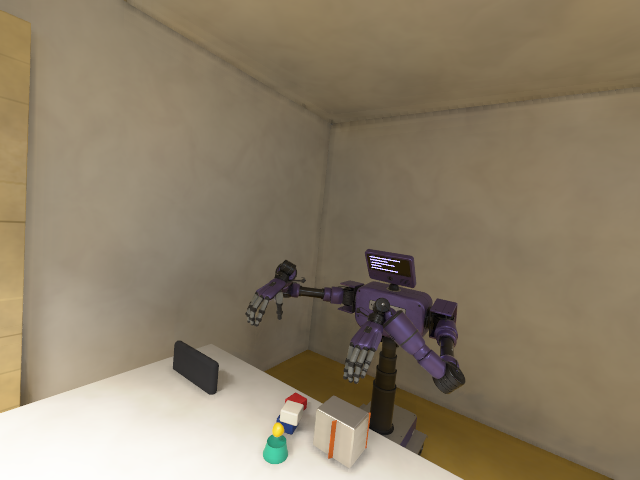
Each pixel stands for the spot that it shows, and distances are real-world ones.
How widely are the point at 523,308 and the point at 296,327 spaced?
7.969 feet

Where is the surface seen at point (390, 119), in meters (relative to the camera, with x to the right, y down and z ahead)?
(0.796, -1.360, 3.323)

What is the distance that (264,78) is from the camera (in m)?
2.701

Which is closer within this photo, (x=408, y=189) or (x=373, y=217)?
(x=408, y=189)

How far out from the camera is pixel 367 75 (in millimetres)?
2454

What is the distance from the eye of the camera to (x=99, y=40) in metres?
1.761

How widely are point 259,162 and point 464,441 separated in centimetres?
311.8

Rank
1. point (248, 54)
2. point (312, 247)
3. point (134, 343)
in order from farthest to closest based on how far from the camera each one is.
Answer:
1. point (312, 247)
2. point (248, 54)
3. point (134, 343)

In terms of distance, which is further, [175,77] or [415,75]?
[415,75]

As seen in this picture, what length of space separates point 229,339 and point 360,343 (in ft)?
6.074

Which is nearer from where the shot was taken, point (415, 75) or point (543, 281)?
point (415, 75)

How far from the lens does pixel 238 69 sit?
256.6 centimetres

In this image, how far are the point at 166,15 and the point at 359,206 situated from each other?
2.440 meters

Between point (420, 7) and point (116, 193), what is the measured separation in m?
2.157

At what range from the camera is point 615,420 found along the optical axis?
2281 mm

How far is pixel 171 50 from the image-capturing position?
2.098 metres

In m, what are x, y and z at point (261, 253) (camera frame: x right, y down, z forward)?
(-0.609, 0.141, 3.065)

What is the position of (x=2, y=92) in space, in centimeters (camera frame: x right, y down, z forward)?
(-153.2, -71.2, 142.1)

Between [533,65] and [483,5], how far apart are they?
800 millimetres

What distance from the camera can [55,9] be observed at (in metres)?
1.591

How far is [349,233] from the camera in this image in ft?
11.901

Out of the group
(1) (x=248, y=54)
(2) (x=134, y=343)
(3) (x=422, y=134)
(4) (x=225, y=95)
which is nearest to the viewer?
(2) (x=134, y=343)

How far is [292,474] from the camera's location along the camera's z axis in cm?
119.0
